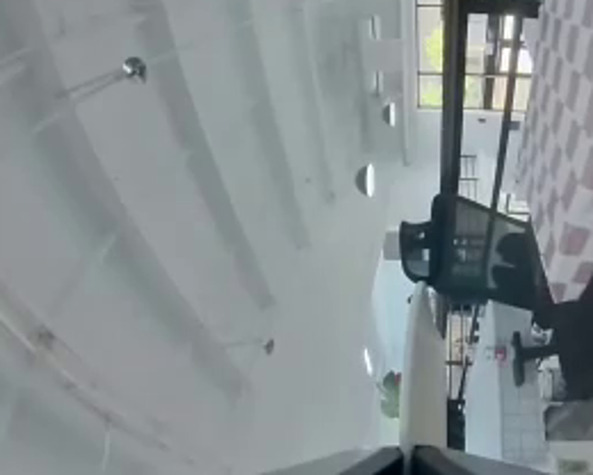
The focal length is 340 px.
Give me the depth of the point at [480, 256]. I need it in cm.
About 130.1 centimeters.
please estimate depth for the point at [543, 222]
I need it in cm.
About 75.5 centimeters.
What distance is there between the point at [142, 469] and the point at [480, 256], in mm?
About 3373 millimeters.
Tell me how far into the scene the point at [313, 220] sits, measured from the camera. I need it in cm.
About 632.8 centimeters.
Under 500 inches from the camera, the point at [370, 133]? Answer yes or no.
Yes.
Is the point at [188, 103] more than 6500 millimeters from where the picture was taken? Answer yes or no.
No.
